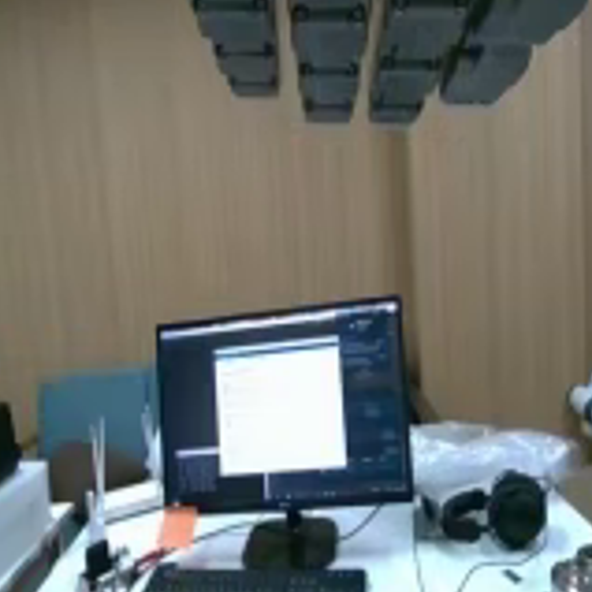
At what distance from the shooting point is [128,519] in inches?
53.79

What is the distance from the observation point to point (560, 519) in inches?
43.49

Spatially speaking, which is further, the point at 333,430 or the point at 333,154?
the point at 333,154

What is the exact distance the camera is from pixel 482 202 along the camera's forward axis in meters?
2.605

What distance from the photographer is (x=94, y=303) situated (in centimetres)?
279.0

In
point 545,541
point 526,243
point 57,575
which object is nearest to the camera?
point 545,541

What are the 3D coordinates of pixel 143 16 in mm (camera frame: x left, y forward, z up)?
(810, 2737, 1116)

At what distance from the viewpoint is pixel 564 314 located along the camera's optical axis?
2613 mm

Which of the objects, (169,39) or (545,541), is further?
(169,39)

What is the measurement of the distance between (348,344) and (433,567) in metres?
0.382

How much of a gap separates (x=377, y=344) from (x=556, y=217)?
194.1 centimetres

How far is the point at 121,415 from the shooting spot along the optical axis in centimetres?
259.2

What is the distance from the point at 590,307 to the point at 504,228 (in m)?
0.700

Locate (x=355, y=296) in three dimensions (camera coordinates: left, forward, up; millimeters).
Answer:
(-328, 2826, -1)

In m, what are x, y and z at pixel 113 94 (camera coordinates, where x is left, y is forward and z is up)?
(0.976, 2.751, 0.810)

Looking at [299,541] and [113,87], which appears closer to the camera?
[299,541]

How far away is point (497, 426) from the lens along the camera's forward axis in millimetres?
2639

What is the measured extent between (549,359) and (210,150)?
196.3cm

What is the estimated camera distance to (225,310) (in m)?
2.802

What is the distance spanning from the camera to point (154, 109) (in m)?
2.757

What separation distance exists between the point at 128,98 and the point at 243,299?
1.017 metres

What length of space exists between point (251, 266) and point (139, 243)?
0.612m

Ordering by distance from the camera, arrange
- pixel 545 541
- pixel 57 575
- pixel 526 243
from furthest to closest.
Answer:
pixel 526 243, pixel 57 575, pixel 545 541
